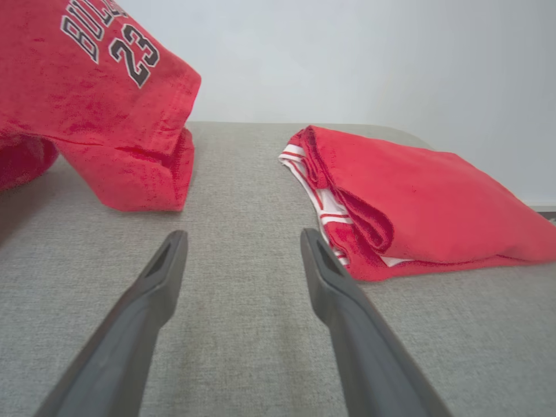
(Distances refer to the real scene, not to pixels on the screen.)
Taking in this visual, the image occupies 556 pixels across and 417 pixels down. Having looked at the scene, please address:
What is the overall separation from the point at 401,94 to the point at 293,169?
1.441 ft

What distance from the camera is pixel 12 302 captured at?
14.7 cm

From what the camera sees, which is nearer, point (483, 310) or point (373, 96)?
point (483, 310)

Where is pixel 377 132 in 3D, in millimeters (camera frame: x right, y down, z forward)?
(155, -118, 467)

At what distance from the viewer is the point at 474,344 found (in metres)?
0.171

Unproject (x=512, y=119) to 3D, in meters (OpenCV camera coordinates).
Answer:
(0.525, -0.200, 0.678)

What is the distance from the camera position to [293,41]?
0.529 metres

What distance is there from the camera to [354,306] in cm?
7.8

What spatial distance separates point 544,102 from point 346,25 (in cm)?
49.6

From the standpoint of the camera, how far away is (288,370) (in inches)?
5.66

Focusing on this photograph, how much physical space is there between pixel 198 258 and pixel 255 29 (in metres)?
0.467

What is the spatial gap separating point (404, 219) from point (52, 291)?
23.2cm

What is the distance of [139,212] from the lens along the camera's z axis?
21.6 cm

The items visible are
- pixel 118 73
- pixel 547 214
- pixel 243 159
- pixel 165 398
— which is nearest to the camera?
pixel 165 398

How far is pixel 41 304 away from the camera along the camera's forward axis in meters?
0.149

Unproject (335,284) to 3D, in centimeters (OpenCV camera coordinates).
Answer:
(1.7, 2.3, 8.4)

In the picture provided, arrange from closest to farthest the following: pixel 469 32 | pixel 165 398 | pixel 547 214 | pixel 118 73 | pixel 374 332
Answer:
pixel 374 332, pixel 165 398, pixel 118 73, pixel 469 32, pixel 547 214

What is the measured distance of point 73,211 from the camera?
208 millimetres

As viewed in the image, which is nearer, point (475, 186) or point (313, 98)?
point (475, 186)

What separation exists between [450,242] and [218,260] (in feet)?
0.530

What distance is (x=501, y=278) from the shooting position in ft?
0.711

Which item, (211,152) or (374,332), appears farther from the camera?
(211,152)

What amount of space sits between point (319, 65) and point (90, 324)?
1.835 ft
